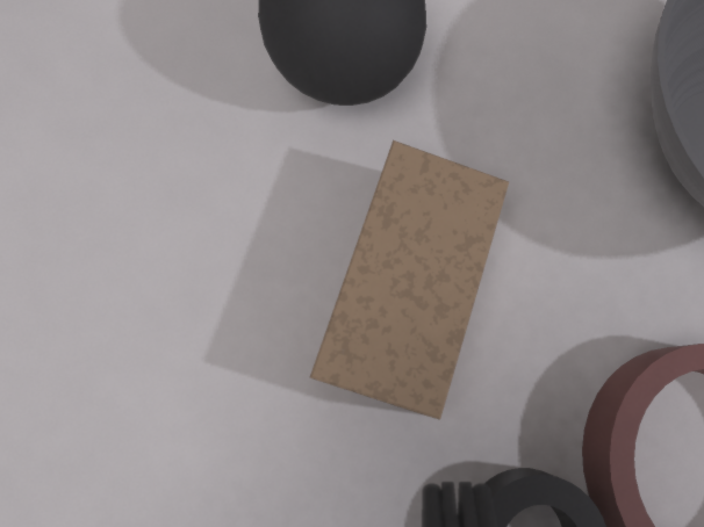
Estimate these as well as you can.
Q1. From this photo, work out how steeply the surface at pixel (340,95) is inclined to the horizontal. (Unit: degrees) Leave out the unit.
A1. 87

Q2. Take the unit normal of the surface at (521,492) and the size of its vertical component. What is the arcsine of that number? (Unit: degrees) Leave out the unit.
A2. 90

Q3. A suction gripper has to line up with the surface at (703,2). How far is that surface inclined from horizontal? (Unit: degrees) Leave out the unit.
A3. 58

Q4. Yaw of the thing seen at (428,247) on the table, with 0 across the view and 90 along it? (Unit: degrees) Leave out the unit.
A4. 71

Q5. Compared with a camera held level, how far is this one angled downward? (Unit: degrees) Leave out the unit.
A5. 78

